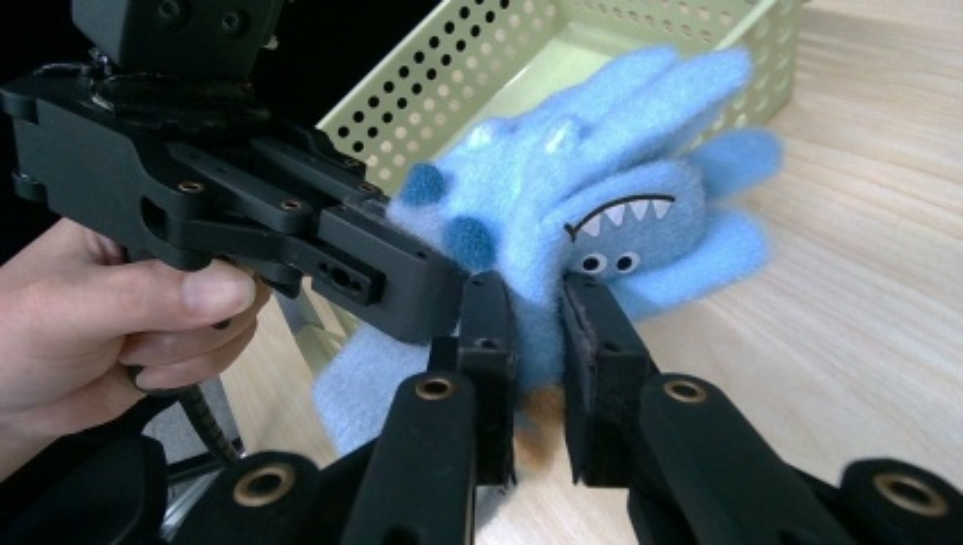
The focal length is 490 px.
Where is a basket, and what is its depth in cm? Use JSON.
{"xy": [493, 53], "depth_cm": 37.5}
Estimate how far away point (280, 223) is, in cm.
11.9
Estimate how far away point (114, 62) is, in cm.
13.9
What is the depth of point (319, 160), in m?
0.167
